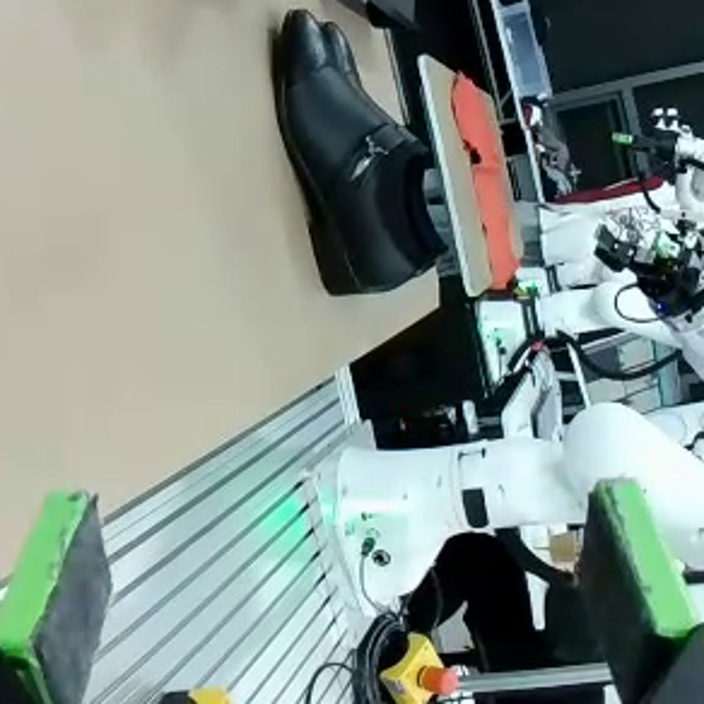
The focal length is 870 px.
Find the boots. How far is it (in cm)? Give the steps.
Position in the image: (353, 155)
Endpoints: (294, 163), (408, 132)
Size in the image = √((408 - 294)² + (163 - 132)²) = 118 px
True size ≈ 10.7 cm
Distance from the camera = focal length × true size / size in the image = 870 × 10.7 / 118 = 78.9 cm
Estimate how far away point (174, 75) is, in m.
0.59
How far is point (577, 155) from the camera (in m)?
5.02
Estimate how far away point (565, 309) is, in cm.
236.4
